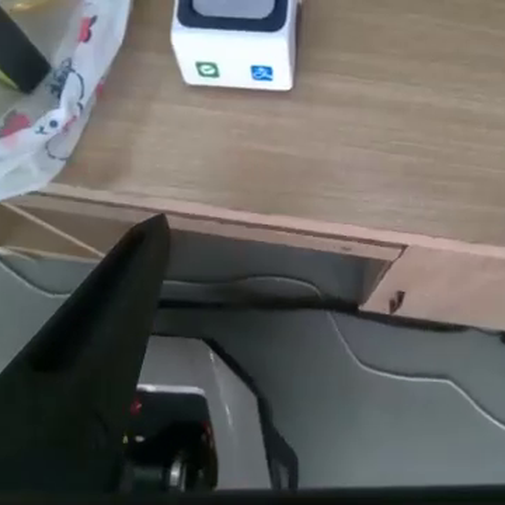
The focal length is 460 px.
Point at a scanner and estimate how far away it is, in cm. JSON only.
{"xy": [237, 41], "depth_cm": 35.3}
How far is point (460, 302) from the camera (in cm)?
71.8
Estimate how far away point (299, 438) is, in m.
1.014
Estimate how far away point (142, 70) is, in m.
0.407
